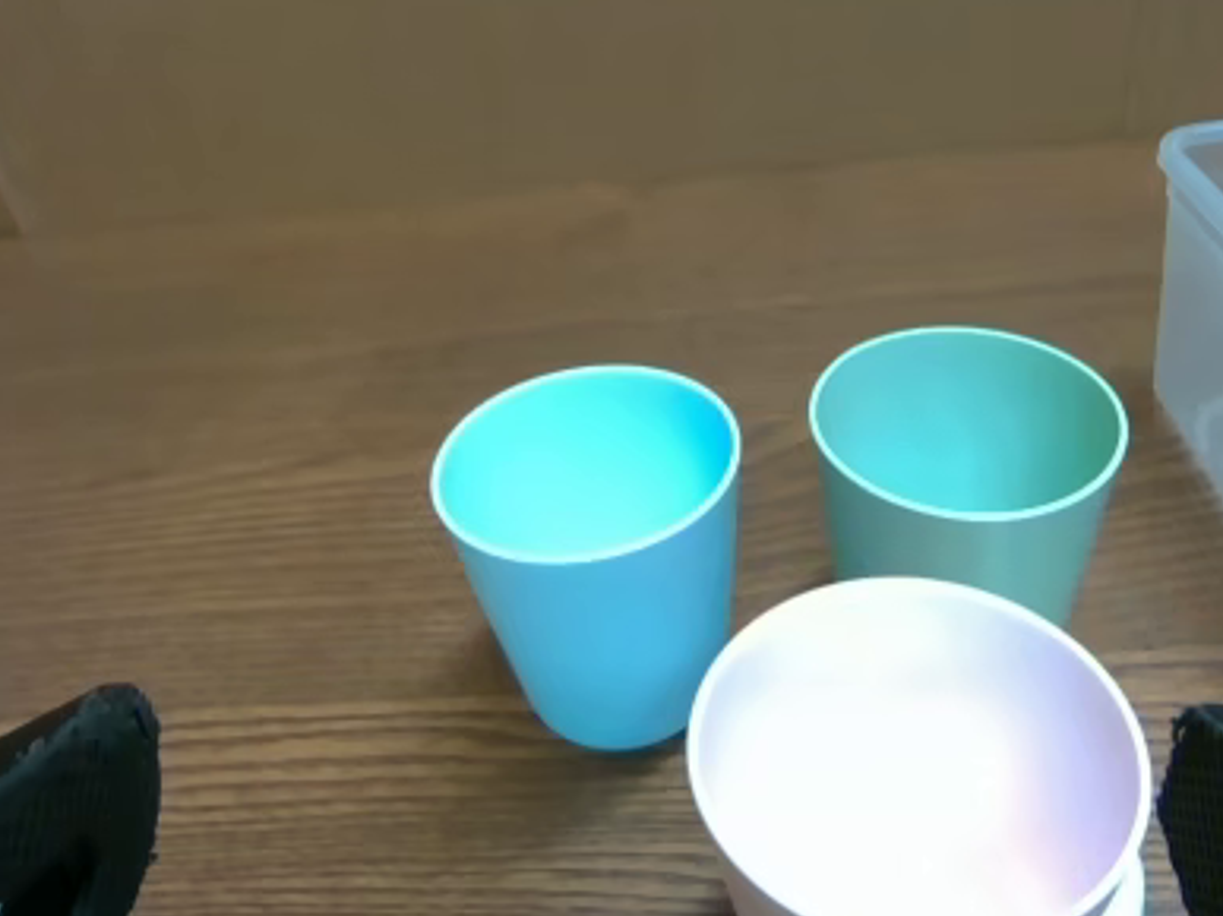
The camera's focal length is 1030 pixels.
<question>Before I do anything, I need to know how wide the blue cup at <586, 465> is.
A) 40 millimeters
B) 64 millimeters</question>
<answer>B</answer>
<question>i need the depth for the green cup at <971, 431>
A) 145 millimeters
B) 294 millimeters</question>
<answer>B</answer>
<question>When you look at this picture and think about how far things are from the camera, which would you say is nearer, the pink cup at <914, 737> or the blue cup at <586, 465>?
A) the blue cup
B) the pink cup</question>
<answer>B</answer>
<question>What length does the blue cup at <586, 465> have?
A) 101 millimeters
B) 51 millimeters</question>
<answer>A</answer>
